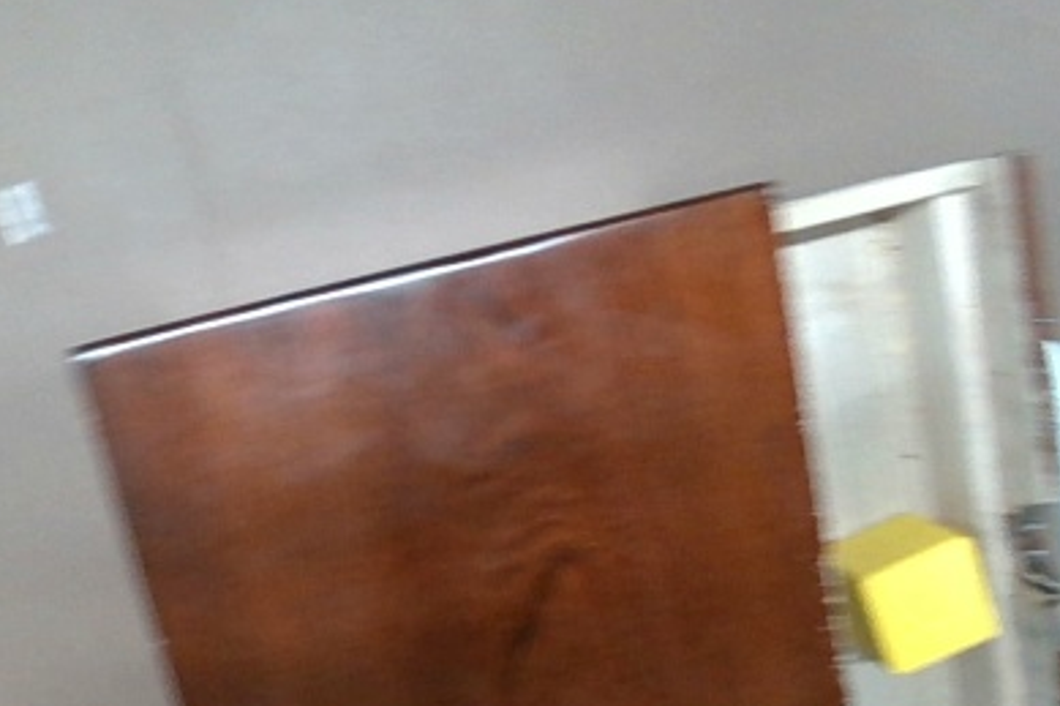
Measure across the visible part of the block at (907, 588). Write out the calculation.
Physical size ≈ 6.9 cm
Edges: (881, 522), (937, 664)
Apparent size = √((937 − 881)² + (664 − 522)²) = 153 px
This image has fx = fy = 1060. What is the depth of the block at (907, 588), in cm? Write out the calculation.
Depth = focal length × physical size ÷ apparent size = 1060 × 6.9 ÷ 153 = 47.8 cm
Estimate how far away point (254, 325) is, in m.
0.37
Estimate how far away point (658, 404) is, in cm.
38.3
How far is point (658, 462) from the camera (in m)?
0.39
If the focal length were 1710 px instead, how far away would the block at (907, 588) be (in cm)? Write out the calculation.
Depth = focal length × physical size ÷ apparent size = 1710 × 6.9 ÷ 153 = 77.1 cm
